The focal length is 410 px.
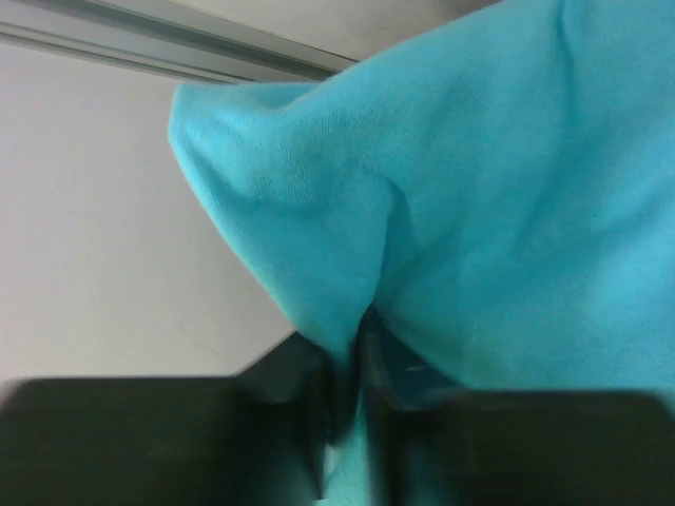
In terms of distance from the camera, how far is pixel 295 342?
9.9 cm

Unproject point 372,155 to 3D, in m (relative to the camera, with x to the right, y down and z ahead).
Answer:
(0.009, -0.029, 0.121)

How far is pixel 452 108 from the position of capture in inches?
5.04

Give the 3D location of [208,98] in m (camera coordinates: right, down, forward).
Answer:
(-0.037, -0.043, 0.113)

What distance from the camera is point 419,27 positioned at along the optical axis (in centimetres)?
23.2

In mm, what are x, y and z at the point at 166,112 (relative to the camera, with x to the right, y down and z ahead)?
(-102, -81, 235)

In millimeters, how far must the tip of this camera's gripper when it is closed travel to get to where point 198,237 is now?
143

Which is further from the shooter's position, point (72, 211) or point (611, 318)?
point (72, 211)

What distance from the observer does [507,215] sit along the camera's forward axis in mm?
145

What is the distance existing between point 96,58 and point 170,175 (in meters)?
0.07

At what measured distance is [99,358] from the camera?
22.8 centimetres

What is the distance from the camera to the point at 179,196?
24.5 cm

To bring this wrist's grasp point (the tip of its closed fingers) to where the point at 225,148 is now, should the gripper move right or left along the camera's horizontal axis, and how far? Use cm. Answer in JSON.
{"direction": "left", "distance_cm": 3.2}

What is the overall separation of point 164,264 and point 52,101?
99 mm

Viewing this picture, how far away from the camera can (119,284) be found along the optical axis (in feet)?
0.76

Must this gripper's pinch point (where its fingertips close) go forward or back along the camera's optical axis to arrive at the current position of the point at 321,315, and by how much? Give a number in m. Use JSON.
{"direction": "back", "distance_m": 0.041}

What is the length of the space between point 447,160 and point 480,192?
1.8 centimetres

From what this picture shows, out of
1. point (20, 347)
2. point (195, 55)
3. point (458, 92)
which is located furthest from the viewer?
point (195, 55)

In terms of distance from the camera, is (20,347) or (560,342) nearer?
(560,342)

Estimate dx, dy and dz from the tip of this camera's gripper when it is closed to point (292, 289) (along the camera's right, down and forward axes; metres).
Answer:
(-0.014, -0.010, -0.042)

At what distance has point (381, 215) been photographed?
125 mm

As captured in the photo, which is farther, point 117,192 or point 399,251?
point 117,192

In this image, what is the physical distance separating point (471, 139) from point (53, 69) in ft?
0.66

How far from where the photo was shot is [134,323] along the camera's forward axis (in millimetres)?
238

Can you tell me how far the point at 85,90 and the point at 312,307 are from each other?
0.615ft

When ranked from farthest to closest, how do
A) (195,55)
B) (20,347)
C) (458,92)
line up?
(195,55)
(20,347)
(458,92)

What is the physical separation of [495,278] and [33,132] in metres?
0.22
